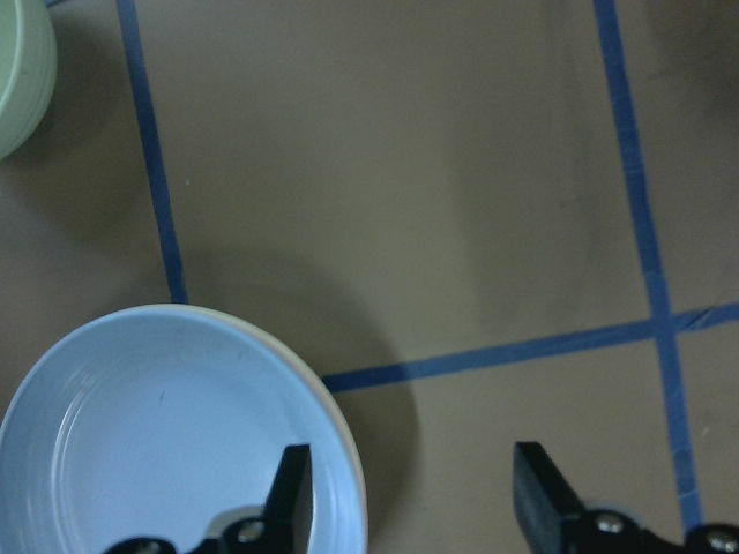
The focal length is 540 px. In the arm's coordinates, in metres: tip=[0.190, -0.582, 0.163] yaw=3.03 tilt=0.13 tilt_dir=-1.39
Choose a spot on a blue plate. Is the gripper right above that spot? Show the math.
Blue plate: pixel (162, 439)
Spot straight below the gripper: (405, 382)
Gap right in the image ≈ -0.141 m
Gap up in the image ≈ -0.028 m
Image right, in the arm's axes = (cos(yaw), sin(yaw)) = (cos(3.03), sin(3.03)) = (-0.994, 0.111)
Image up, in the arm's axes = (-sin(yaw), cos(yaw)) = (-0.111, -0.994)
Move = gap right × image right + gap up × image up = -0.141 × (-0.994, 0.111) + (-0.028) × (-0.111, -0.994) = (0.143, 0.012) m
Goal = tip + move = (0.190, -0.582) + (0.143, 0.012) = (0.333, -0.570) m
Length of the move = √(0.143² + 0.012²) = 0.144 m
Lined up (within 0.02 m)? 0.144 ≥ 0.02, so no
